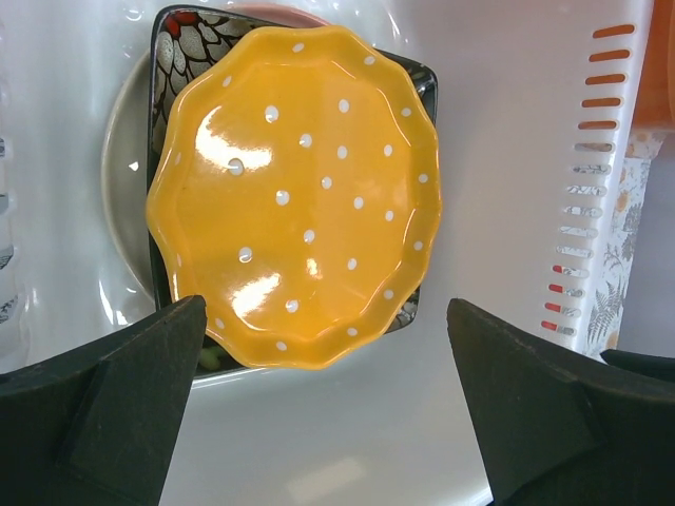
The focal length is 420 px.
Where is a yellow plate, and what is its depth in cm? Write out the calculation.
Position in the image: (293, 210)
Edge pixels: (293, 30), (293, 366)
Apparent size = 366 − 30 = 336 px
True size ≈ 18.5 cm
Distance = focal length × true size ÷ apparent size = 420 × 18.5 ÷ 336 = 23.1 cm
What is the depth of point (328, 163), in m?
0.25
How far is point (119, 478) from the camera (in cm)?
9.0
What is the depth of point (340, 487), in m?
0.22
